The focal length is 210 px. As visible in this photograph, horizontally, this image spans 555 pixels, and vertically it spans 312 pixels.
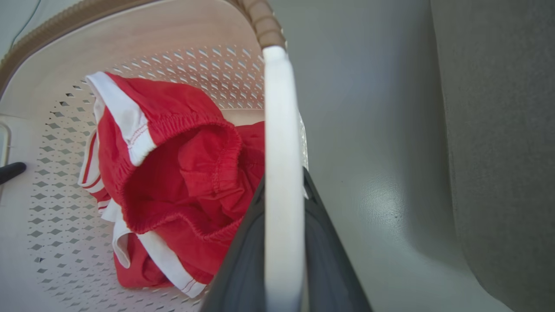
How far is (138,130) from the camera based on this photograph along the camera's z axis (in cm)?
12.9

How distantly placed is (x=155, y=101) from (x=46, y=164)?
18.5 centimetres

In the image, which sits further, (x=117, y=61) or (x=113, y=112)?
(x=117, y=61)

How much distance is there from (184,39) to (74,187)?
207 millimetres

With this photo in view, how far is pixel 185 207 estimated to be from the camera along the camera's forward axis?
0.519 ft

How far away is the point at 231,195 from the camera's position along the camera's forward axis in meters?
0.155

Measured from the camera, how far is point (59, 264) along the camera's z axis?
0.196 meters

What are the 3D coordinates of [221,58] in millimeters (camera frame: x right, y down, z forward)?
(-42, -73, 161)

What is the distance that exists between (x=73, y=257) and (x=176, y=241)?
0.448 ft

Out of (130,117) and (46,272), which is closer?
(130,117)

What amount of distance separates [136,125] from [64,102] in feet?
0.533

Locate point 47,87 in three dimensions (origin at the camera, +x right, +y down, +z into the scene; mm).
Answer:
(-217, -64, 190)

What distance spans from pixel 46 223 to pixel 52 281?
61 mm

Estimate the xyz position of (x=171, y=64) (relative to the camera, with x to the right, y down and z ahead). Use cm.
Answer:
(-9.2, -7.9, 18.2)

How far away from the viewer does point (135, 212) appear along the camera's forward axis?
150mm

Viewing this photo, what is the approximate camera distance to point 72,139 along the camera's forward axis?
230 mm

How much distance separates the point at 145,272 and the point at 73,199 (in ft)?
0.414

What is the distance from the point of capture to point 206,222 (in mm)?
158

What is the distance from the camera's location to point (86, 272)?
19.5cm

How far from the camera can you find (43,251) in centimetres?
19.6
